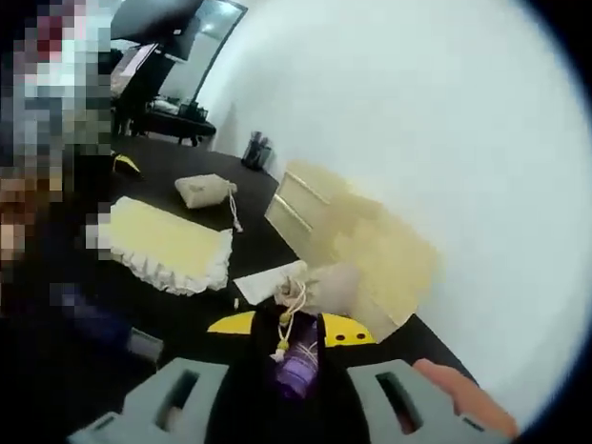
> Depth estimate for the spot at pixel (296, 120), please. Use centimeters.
around 70.0cm
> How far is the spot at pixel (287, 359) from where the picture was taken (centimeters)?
around 15.8cm
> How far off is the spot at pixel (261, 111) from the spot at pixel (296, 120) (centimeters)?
around 29.0cm
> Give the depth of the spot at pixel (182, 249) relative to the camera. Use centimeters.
around 21.7cm
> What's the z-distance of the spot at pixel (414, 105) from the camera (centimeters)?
around 39.7cm
